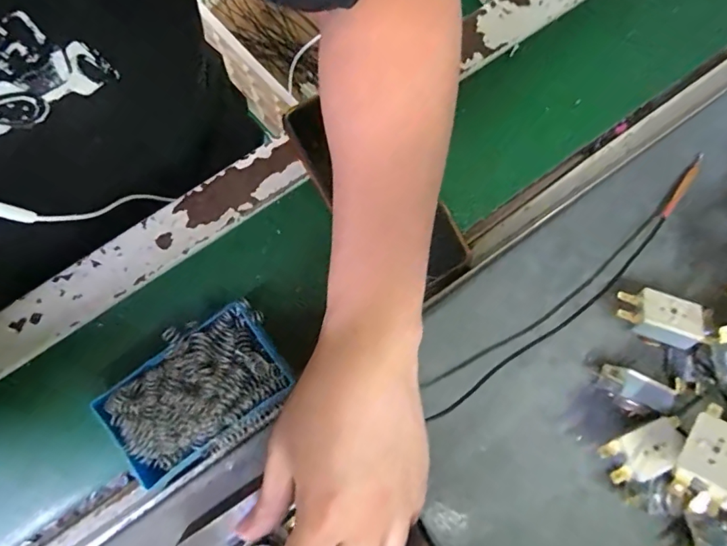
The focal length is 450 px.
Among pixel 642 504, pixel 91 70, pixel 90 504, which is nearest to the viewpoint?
pixel 91 70

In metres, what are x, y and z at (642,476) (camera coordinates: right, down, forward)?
(0.167, 0.121, 0.272)

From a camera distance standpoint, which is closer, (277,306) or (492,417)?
(492,417)

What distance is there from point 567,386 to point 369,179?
0.669 ft

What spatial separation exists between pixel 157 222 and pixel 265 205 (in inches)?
3.06

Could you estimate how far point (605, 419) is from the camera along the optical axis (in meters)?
0.318

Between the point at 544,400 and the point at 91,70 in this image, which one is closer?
the point at 91,70

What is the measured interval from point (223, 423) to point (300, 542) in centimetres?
10.2

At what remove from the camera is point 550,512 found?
31.1 centimetres

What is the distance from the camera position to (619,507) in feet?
1.033

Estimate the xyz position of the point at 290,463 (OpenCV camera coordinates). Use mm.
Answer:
(-37, 97, 231)

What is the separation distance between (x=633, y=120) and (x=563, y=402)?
0.810 feet

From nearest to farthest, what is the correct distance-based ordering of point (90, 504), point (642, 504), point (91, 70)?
point (91, 70)
point (642, 504)
point (90, 504)

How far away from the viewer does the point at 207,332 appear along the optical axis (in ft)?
0.976

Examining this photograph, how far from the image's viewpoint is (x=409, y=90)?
0.794 ft

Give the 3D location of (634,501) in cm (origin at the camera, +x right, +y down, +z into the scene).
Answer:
(17.5, 14.8, 29.3)

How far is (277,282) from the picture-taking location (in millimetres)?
341

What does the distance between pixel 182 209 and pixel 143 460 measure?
0.172 metres

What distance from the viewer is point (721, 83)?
0.387m

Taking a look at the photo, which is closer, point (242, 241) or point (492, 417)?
point (492, 417)

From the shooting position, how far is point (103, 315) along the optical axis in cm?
32.3

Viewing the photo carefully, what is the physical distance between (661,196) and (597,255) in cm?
7.0

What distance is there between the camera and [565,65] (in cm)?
39.2
